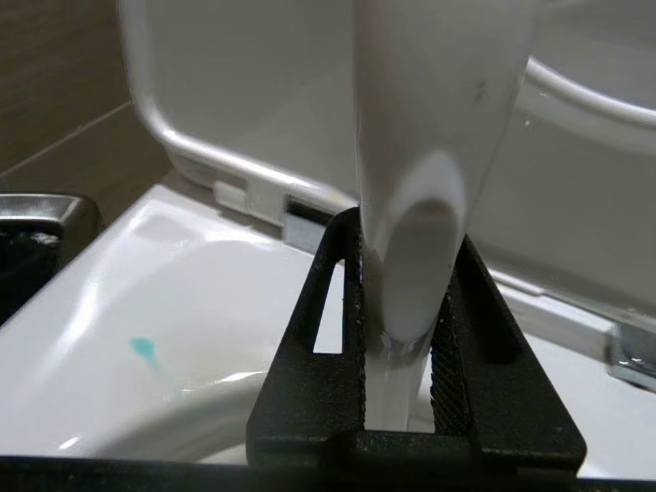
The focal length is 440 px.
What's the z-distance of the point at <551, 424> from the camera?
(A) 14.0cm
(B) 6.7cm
B

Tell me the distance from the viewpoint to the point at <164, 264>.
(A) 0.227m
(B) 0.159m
A

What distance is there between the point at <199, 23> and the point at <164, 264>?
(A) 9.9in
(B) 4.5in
B

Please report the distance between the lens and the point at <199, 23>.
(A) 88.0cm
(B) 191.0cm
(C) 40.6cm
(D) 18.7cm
D

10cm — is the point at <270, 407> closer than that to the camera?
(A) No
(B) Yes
B

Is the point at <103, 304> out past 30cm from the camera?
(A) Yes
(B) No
B

